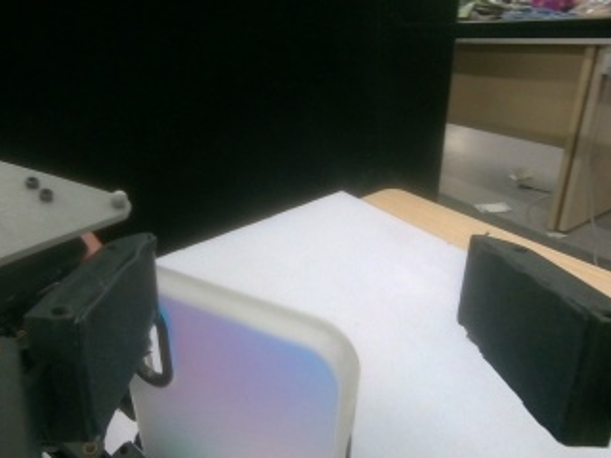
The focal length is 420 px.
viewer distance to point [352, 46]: 136 centimeters
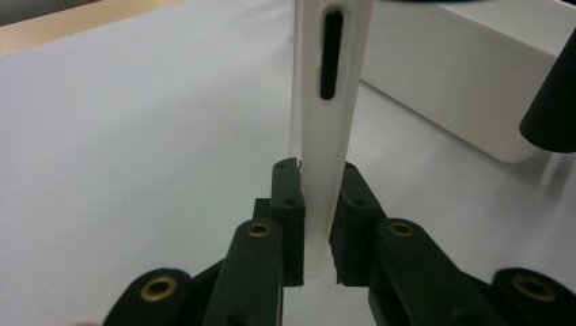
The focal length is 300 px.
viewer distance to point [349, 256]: 8 centimeters
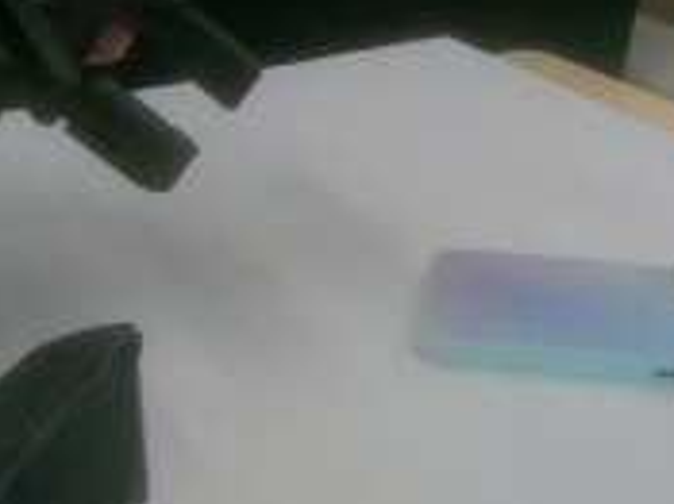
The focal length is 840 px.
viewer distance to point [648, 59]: 264 centimeters
